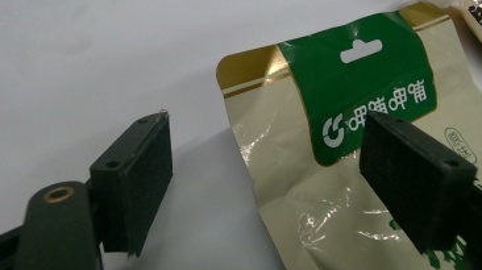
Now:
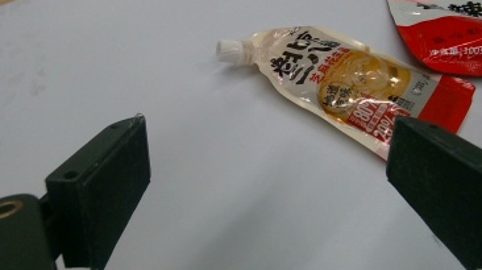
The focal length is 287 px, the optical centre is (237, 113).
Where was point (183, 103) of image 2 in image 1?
hidden
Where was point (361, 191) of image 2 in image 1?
out of view
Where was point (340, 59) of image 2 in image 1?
out of view
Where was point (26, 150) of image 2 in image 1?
[128, 61]
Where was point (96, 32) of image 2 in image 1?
out of view
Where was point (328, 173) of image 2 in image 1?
out of view
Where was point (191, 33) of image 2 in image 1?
out of view
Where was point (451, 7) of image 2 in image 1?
out of view
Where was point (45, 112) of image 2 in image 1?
[147, 12]
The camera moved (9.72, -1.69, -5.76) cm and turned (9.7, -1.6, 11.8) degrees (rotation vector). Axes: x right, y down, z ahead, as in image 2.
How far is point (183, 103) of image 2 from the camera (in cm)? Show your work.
In image 1: hidden, so can't triangulate
Depth by eye ≈ 21.7 cm
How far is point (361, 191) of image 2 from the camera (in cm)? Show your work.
In image 1: out of view, so can't triangulate
Depth by eye ≈ 16.4 cm
